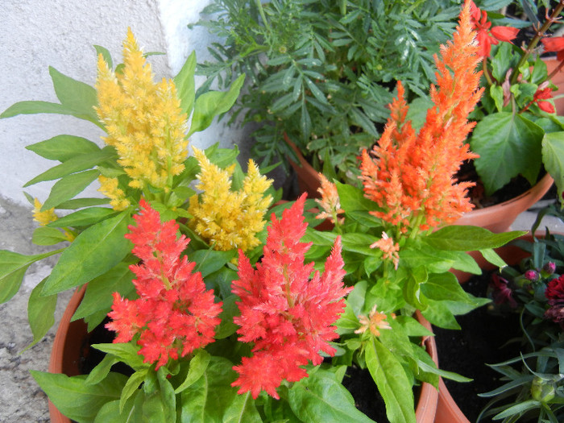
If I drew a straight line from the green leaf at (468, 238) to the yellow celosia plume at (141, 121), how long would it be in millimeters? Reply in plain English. The vector from the green leaf at (468, 238) to the yellow celosia plume at (141, 121) has a length of 240 mm.
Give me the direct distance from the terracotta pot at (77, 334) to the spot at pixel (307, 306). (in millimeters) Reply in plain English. The distance from the terracotta pot at (77, 334) to the spot at pixel (307, 306) is 242 mm.
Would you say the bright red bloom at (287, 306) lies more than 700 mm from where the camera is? Nope.
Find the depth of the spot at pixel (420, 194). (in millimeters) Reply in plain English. The distance from the camera to the spot at pixel (420, 194) is 460 mm.
